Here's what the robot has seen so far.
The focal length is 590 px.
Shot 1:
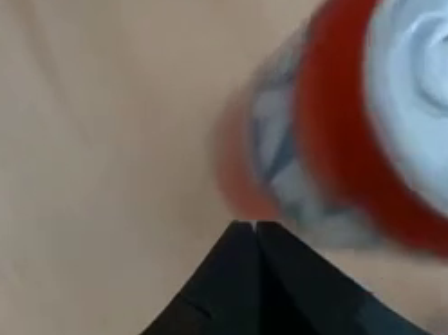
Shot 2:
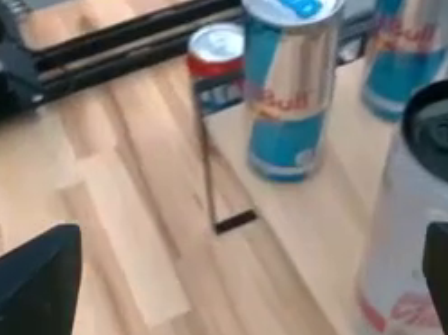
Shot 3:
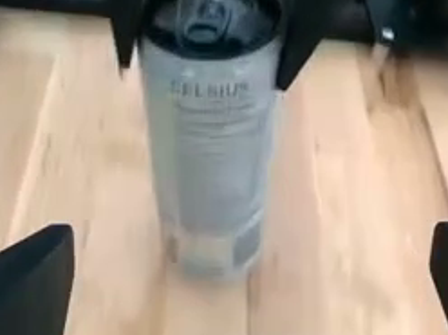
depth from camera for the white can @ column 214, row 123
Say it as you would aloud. twenty-two centimetres
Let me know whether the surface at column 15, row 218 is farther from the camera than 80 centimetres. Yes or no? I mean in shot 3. no
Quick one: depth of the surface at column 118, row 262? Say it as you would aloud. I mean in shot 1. twenty centimetres
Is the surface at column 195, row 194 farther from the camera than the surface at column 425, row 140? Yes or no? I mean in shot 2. yes
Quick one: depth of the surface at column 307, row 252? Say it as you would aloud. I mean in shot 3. thirty-five centimetres
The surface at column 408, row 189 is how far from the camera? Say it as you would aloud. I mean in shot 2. twenty-one centimetres
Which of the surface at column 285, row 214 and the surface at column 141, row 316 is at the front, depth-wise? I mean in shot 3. the surface at column 141, row 316
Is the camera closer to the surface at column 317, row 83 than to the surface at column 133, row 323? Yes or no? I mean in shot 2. yes
